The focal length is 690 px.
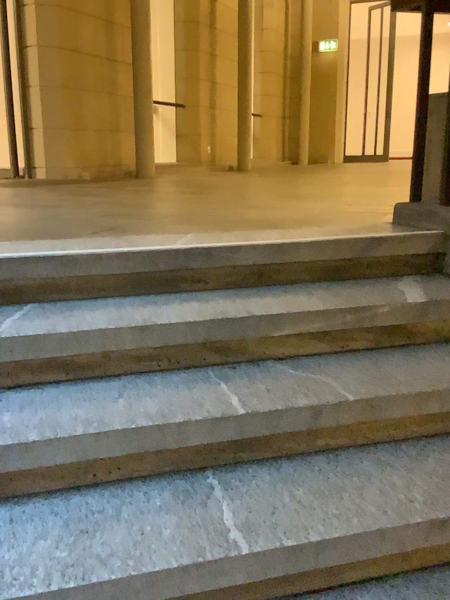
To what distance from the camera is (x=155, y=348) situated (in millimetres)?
1893

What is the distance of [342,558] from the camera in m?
1.42

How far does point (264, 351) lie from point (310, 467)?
42 cm

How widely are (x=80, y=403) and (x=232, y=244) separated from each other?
822 mm

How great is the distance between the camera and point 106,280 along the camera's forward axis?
2.13m

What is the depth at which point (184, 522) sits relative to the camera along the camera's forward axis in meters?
1.43

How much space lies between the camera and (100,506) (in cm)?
149

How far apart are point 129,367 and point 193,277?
0.47 m

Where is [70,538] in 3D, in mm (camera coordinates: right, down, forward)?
(-309, 479, 1361)

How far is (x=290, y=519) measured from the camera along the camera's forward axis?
1.44 meters

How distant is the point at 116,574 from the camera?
126 cm

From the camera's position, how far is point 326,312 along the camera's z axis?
2.05 m

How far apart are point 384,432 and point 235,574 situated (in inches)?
24.8

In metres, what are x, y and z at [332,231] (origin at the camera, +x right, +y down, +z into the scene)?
(0.39, -0.25, 2.52)

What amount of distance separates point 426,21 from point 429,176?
56 cm

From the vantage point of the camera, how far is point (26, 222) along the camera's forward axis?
276 centimetres

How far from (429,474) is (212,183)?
140 inches

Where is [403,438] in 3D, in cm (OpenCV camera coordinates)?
(47, 37, 183)
